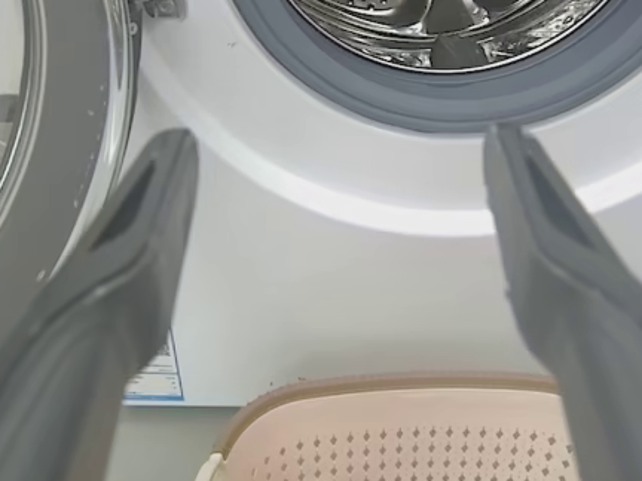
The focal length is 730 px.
Need the closer of the point at (60,187) and the cream laundry basket at (242,480) to the camera. Answer: Going with the point at (60,187).
The point at (303,202) closer than 1.2 m to the lens? Answer: yes
What's the camera depth reading for the point at (213,110)? Answer: It's 0.530 m away.
Has the point at (437,161) got more than 1 m of space between it and the camera? Answer: no
Please determine how far apart the cream laundry basket at (242,480) and the point at (60,187) are. Answer: It comes to 0.280 m.
camera to the point at (538,28) distance pls Answer: Its depth is about 0.521 m.
